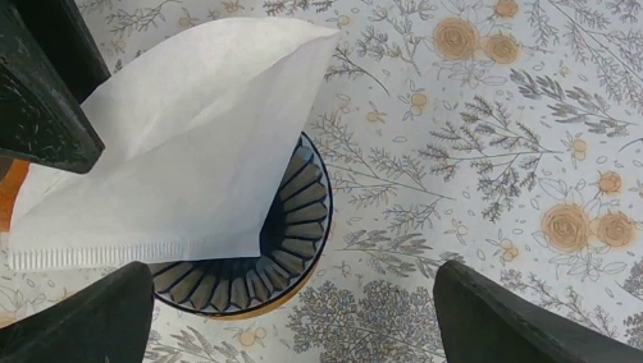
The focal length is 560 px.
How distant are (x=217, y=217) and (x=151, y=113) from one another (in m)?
0.045

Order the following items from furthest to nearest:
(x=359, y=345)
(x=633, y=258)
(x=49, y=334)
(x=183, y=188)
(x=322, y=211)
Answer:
1. (x=633, y=258)
2. (x=359, y=345)
3. (x=322, y=211)
4. (x=183, y=188)
5. (x=49, y=334)

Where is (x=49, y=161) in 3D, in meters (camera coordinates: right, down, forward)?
(-0.089, -0.007, 0.177)

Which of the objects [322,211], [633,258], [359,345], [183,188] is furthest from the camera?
[633,258]

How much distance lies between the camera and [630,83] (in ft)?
1.606

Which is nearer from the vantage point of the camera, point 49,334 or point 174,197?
point 49,334

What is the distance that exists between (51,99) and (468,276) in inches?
4.96

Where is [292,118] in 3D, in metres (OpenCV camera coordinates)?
(-0.011, -0.024, 0.211)

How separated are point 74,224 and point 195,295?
0.060 metres

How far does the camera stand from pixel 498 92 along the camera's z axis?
47.7cm

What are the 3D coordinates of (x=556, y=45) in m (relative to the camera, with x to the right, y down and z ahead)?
(0.203, -0.118, 0.493)

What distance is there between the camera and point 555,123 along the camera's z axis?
0.475 m

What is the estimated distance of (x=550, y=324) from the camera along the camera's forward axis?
0.099m

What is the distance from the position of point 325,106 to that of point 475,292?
0.356 m

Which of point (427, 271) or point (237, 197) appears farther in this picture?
point (427, 271)

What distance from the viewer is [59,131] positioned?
6.60 inches

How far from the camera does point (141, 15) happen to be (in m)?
0.467

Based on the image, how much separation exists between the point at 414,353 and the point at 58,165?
0.318 metres

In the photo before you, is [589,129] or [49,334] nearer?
[49,334]

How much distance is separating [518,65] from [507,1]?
6.1 cm

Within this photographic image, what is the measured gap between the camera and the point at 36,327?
93mm

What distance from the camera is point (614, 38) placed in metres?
0.499

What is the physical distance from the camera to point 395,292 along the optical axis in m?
0.430
